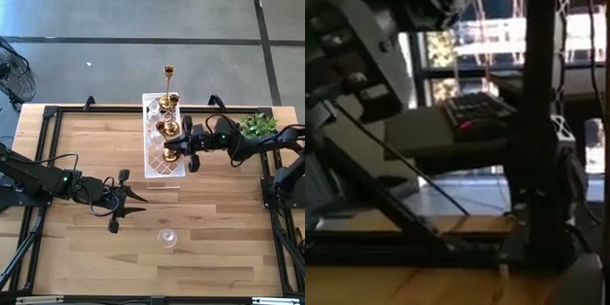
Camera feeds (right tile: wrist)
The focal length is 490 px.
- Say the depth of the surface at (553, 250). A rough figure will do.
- 58 cm
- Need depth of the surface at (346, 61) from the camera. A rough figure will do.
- 25 cm
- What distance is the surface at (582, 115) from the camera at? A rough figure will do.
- 106 cm
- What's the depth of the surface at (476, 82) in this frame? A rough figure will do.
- 353 cm
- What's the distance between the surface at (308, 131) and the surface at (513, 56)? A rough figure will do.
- 322 cm
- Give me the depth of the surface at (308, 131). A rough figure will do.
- 26 cm
